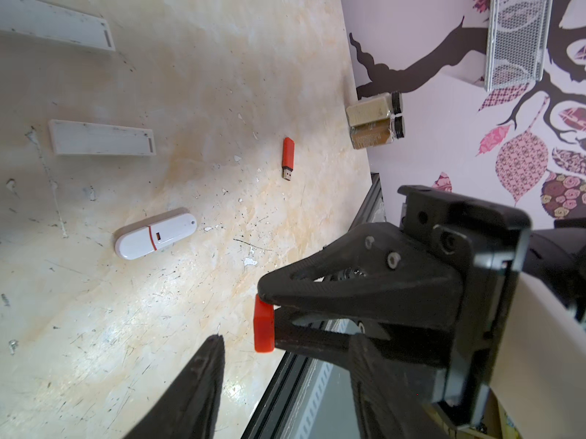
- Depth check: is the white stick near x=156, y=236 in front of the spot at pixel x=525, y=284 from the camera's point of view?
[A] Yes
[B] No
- [B] No
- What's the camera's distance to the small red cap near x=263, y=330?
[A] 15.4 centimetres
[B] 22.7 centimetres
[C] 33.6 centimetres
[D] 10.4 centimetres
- [D] 10.4 centimetres
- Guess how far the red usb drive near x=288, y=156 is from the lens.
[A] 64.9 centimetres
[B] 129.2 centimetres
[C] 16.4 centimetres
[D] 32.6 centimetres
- [D] 32.6 centimetres
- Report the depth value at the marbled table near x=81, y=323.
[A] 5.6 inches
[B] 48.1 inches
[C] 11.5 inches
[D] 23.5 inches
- [A] 5.6 inches
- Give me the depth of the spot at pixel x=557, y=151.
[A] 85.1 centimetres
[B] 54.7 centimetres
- [B] 54.7 centimetres
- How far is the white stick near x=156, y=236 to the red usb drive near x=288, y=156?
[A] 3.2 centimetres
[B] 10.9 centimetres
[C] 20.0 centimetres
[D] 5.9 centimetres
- [C] 20.0 centimetres
